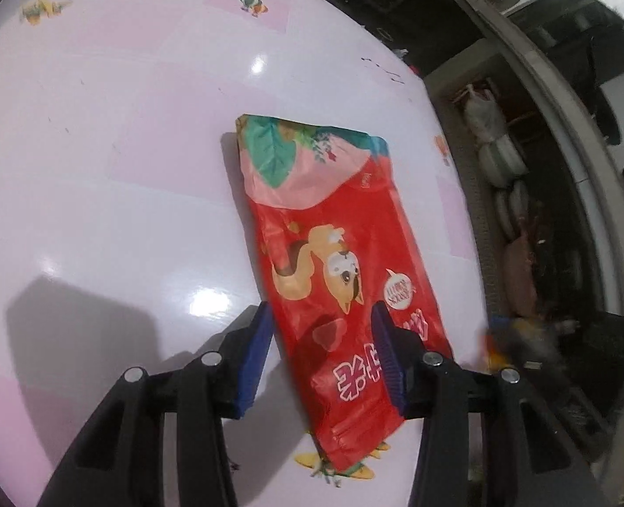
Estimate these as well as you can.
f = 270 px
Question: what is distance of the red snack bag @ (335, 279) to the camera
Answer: 5.6 in

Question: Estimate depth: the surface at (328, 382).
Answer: 4.9 in

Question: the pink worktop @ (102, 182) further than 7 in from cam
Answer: no

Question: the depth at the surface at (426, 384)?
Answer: 2.8 in

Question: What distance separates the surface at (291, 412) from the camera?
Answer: 4.7 in

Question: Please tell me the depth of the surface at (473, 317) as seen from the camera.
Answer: 9.8 in

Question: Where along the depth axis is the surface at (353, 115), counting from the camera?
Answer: 8.5 in

